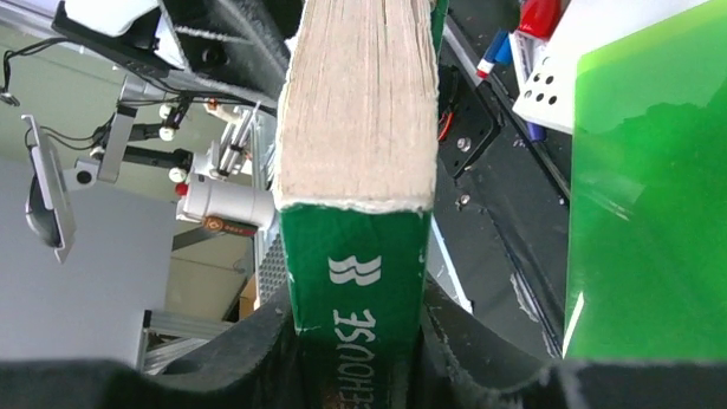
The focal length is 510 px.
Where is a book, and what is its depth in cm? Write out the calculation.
Position in the image: (354, 184)
Edges: (276, 201), (430, 217)
Size in the image = sqrt((430 - 276)**2 + (217 - 201)**2) = 155 px
Real size ~ 2.1 cm
Depth = focal length * real size / size in the image = 510 * 2.1 / 155 = 6.9 cm
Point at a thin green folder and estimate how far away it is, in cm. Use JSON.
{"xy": [715, 246], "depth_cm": 26.6}
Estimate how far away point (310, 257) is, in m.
0.078
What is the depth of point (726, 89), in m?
0.277
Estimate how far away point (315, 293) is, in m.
0.084
